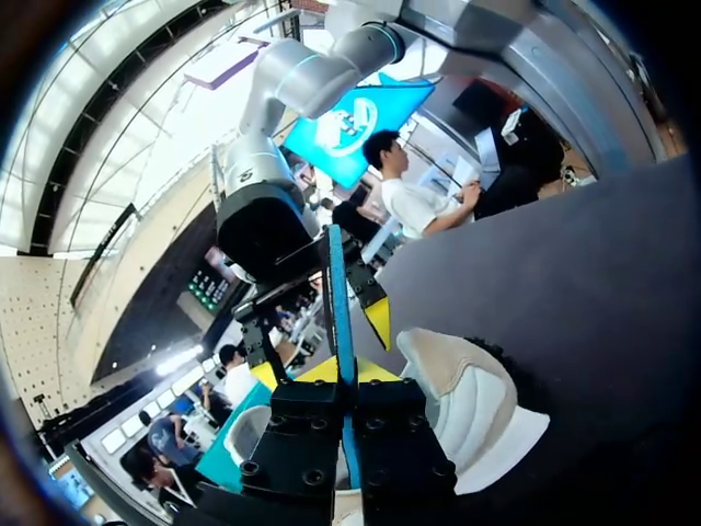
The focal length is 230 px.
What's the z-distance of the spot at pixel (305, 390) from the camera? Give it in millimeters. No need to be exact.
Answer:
77 millimeters
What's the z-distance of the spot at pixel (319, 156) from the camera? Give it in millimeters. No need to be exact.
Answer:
1522 millimeters
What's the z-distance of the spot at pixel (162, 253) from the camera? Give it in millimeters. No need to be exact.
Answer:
4529 millimeters
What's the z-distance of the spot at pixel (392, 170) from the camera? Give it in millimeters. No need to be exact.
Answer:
1168 millimeters
